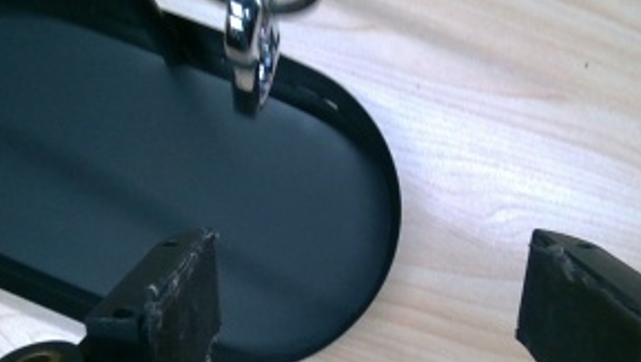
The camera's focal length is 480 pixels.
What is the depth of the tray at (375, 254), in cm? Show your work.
Actual size ≈ 16.0 cm
Opposite edges: (60, 311), (169, 15)
Size in the image = √((169 − 60)² + (311 − 15)²) = 315 px
Distance from the camera = focal length × actual size / size in the image = 480 × 16.0 / 315 = 24.4 cm
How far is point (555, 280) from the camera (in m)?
0.09
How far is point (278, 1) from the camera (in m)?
0.27
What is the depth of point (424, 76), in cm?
26.7
